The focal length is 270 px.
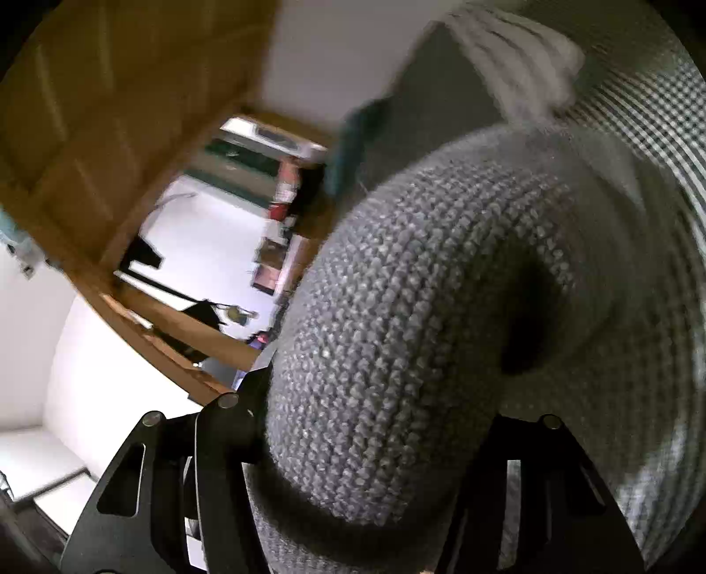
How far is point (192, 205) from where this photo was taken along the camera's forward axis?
231.8 centimetres

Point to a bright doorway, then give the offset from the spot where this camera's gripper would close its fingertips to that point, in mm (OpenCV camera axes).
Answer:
(212, 247), offset (-1313, -410, 2170)

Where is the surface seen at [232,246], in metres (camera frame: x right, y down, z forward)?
(-1.124, -0.389, 2.355)

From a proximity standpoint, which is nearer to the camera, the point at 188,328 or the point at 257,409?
the point at 257,409

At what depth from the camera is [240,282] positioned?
2.305 metres

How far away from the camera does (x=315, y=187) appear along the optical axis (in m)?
1.359

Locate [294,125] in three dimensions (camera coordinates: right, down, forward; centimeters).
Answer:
(-33.3, -91.8, 133.2)

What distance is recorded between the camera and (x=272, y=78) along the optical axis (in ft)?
3.537

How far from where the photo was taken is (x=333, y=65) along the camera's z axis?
95.5cm

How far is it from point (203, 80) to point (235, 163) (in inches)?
50.61

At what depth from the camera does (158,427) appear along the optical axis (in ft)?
0.216

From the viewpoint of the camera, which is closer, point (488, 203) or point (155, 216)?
point (488, 203)

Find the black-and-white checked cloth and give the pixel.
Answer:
(662,119)

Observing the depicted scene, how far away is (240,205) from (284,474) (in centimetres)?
268.0

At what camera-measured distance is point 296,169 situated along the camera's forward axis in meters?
1.561

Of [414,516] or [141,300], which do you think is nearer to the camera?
[414,516]

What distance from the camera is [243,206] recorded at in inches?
93.86

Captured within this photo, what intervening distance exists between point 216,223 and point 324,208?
1592 millimetres

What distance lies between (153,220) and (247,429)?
2972mm
